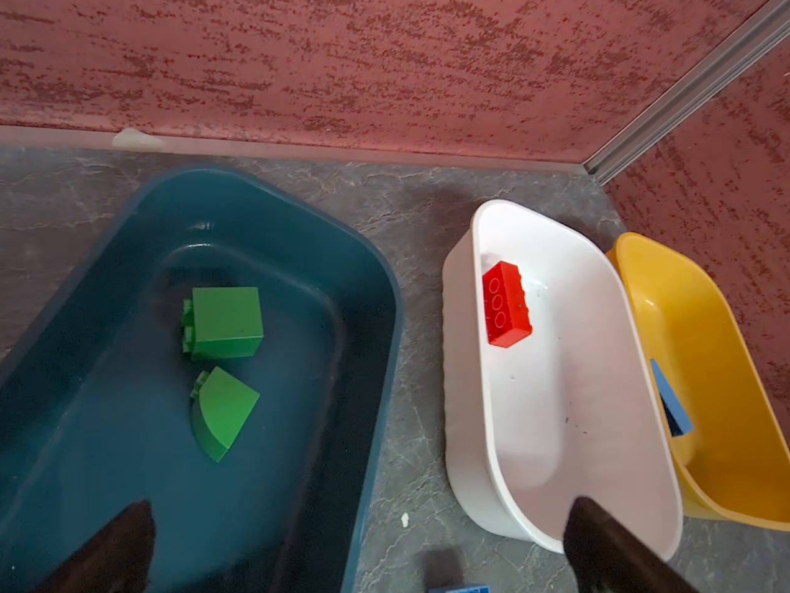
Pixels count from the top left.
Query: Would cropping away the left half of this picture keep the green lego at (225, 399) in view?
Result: no
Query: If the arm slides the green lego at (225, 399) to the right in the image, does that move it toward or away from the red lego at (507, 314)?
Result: toward
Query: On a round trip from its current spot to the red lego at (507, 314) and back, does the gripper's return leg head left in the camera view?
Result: yes
